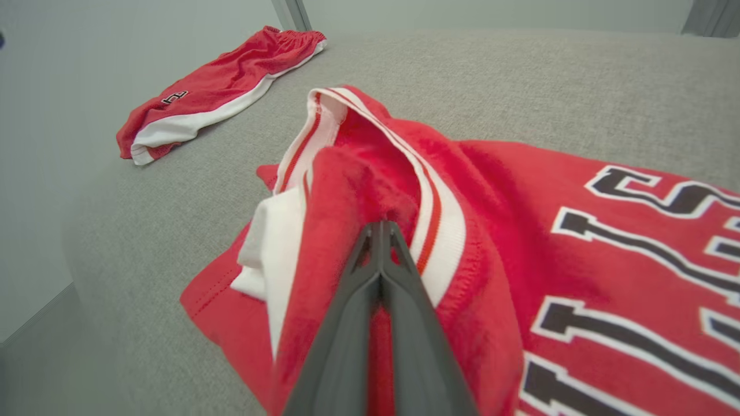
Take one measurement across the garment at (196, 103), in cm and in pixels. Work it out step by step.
Physical span ≈ 27.9 cm
Edges: (121, 151), (313, 31)
Span in pixels = √((313 - 121)² + (151 - 31)²) = 226 px
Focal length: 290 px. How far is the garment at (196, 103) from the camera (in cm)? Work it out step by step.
Distance = focal length · physical span / span in pixels = 290 · 27.9 / 226 = 35.8 cm
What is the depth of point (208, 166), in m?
0.261
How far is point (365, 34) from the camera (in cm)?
39.9
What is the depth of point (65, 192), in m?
0.594
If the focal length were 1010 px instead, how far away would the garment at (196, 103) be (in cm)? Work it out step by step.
Distance = focal length · physical span / span in pixels = 1010 · 27.9 / 226 = 124.7 cm
